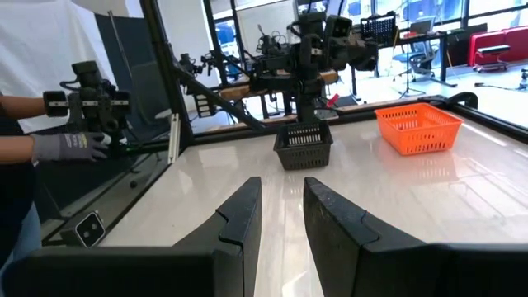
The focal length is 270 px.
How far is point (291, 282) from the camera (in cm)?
31.6
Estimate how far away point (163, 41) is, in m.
0.723
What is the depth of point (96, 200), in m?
2.824
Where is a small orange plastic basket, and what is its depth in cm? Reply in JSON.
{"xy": [418, 119], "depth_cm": 61.4}
